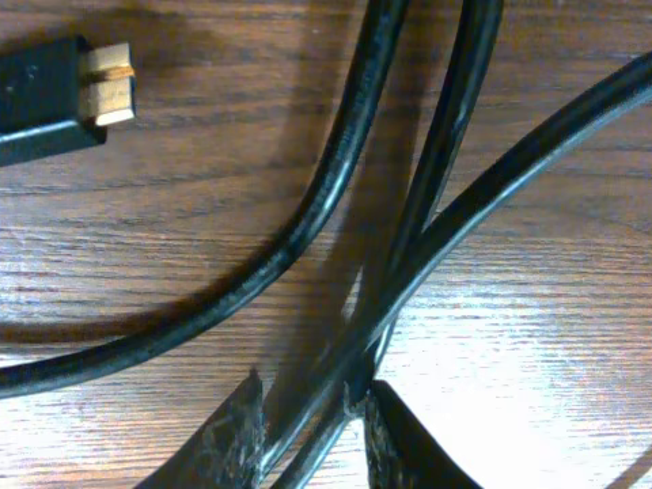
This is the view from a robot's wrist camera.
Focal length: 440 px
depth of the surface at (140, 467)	10 centimeters
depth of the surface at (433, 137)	8 centimeters
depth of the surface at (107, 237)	8 centimeters
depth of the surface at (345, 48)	8 centimeters
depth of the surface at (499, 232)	9 centimeters
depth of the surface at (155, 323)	9 centimeters
